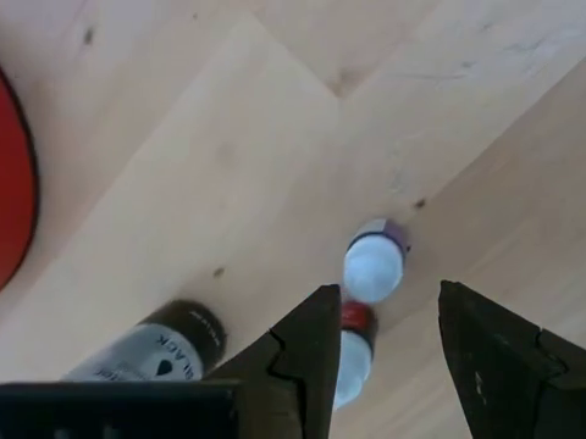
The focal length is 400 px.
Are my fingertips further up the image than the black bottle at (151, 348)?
Yes.
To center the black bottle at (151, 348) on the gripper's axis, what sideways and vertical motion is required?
Left: 76 mm and down: 29 mm.
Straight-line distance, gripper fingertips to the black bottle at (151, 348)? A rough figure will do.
83 mm.
